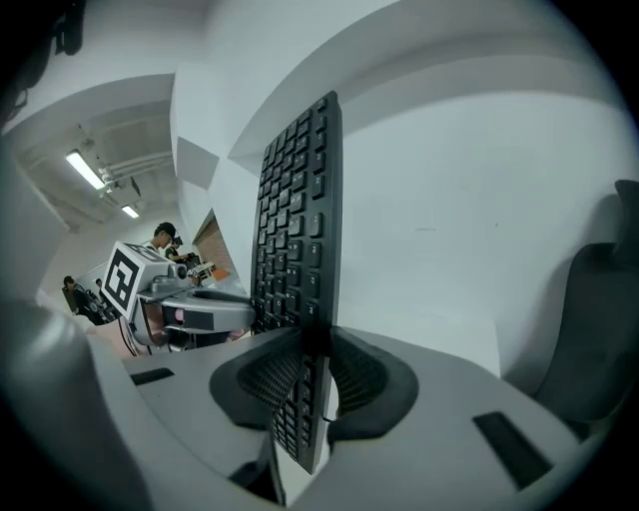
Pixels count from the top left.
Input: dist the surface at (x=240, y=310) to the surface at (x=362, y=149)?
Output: about 45.5 centimeters
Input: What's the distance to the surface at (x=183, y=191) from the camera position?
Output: about 183.0 centimeters
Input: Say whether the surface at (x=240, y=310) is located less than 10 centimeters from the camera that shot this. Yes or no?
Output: no
